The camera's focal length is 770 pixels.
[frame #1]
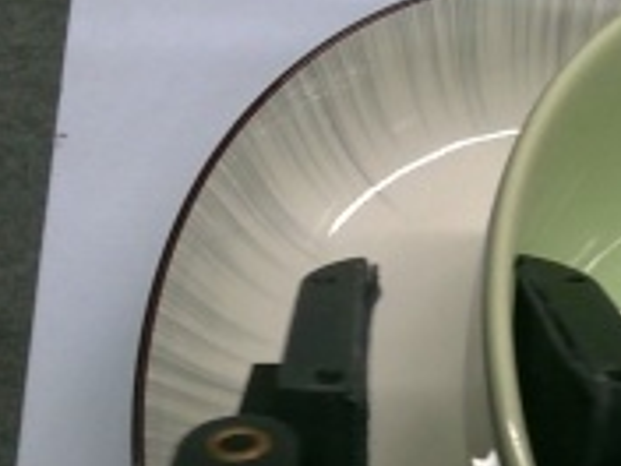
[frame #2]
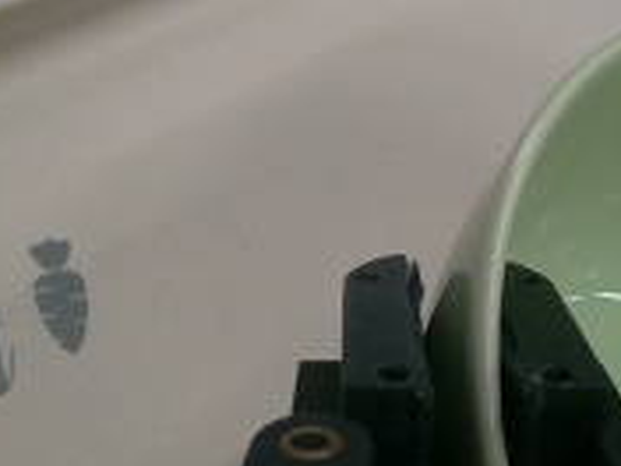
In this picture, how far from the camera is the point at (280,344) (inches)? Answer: about 5.5 inches
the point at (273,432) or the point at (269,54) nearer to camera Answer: the point at (273,432)
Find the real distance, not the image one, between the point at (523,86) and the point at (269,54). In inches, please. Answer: about 2.5 inches
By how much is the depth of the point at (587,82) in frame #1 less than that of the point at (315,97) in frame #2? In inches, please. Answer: 3.0 inches
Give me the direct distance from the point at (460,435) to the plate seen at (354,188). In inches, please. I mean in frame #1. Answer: about 2.1 inches
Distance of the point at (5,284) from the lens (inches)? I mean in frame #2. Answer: about 5.1 inches
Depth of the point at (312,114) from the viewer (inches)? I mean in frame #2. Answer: about 6.4 inches
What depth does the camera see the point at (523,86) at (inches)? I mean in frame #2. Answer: about 7.3 inches
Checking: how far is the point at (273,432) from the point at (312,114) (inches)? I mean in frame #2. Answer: about 4.0 inches
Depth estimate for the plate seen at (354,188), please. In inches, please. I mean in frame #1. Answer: about 6.0 inches
